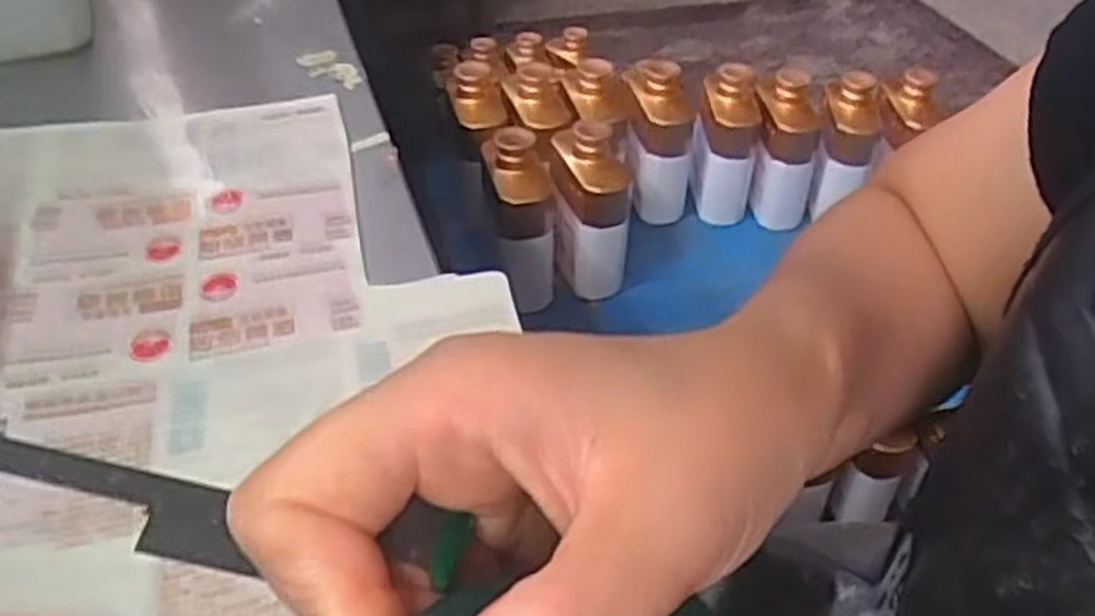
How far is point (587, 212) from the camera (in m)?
0.94
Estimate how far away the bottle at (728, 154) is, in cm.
109.2
